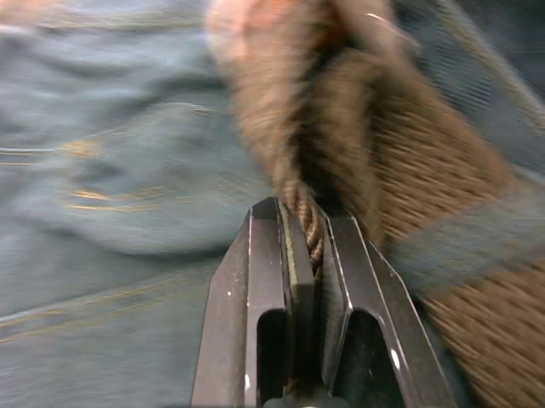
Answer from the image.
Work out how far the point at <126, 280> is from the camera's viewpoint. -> It's 122 millimeters away.
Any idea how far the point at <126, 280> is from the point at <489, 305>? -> 112 millimeters or so.
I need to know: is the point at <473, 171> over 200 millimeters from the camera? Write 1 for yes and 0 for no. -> 0
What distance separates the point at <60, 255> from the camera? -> Approximately 138 millimeters.
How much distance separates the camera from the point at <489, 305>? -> It's about 70 millimeters away.
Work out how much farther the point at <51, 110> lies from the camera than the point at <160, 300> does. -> About 70 millimeters further away.
